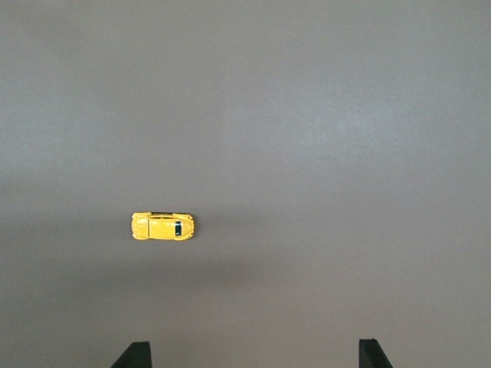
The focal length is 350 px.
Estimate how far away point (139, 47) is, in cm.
56.7
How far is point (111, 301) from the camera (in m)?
0.635
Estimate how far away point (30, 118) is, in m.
0.583
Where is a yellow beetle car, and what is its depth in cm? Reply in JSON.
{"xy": [148, 225], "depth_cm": 57.3}
